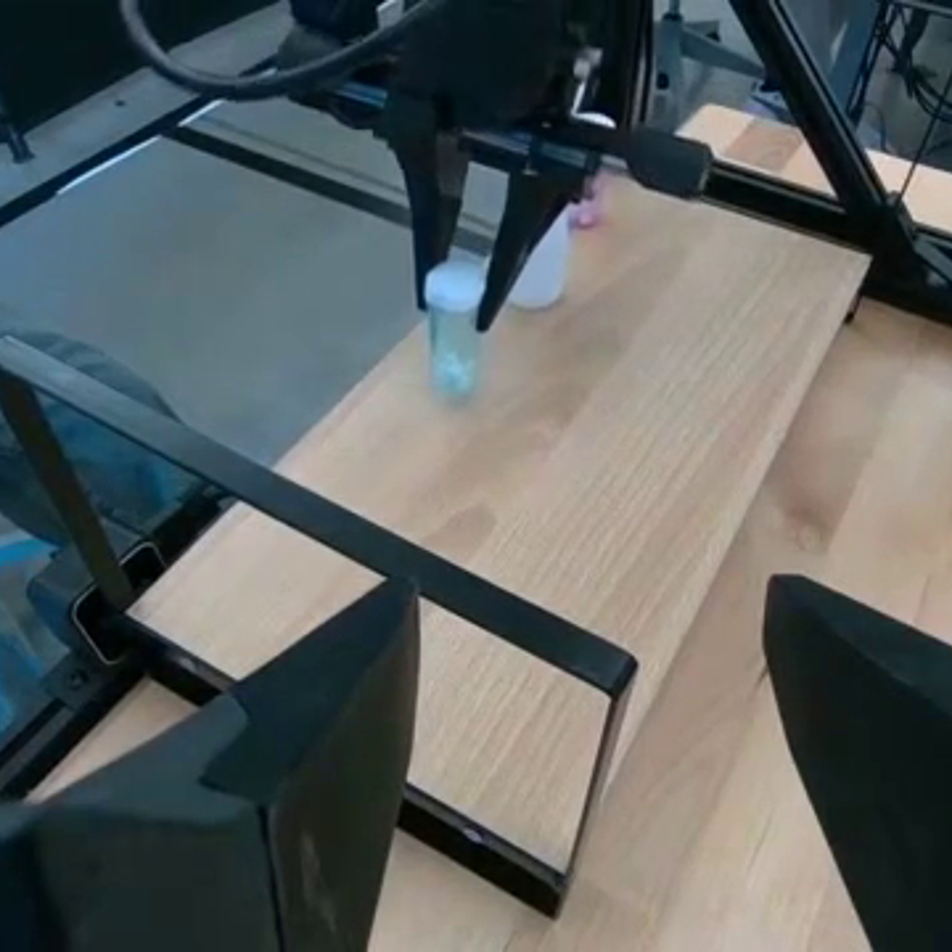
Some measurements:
To point right at the bottle at (x=458, y=276), I need to shift 4 centimetres to the left and 0 centimetres up.
Looking down the gripper's axis, the fingertips are behind the bottle at (x=458, y=276) by 28 centimetres.
